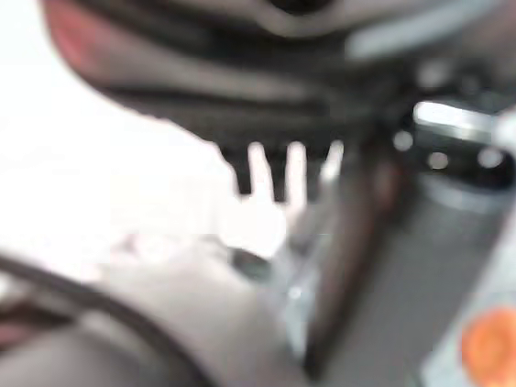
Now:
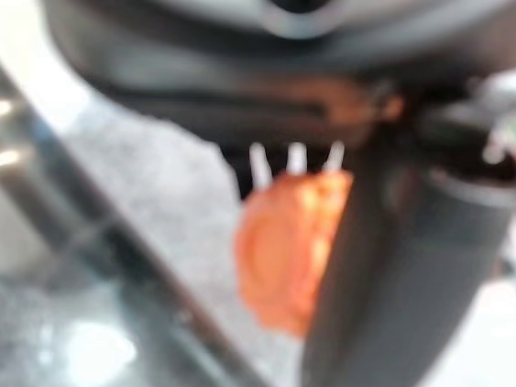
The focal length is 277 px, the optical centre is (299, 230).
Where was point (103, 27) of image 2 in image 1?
on the gripper
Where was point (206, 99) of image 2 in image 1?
on the gripper
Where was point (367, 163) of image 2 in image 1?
on the gripper
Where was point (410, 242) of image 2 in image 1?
on the gripper
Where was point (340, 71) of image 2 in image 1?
on the gripper
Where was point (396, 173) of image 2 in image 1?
on the gripper
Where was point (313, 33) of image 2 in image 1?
on the gripper
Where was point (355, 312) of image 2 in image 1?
on the gripper
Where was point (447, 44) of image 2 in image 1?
on the gripper
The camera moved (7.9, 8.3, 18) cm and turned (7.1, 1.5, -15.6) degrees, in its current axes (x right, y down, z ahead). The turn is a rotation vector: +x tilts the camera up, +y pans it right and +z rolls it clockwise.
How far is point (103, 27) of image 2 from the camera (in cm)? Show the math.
Match in image 1: it moves with the camera, so can't triangulate
Estimated depth ≈ 3.7 cm
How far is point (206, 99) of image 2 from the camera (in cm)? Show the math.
Match in image 1: it moves with the camera, so can't triangulate
Estimated depth ≈ 4.9 cm
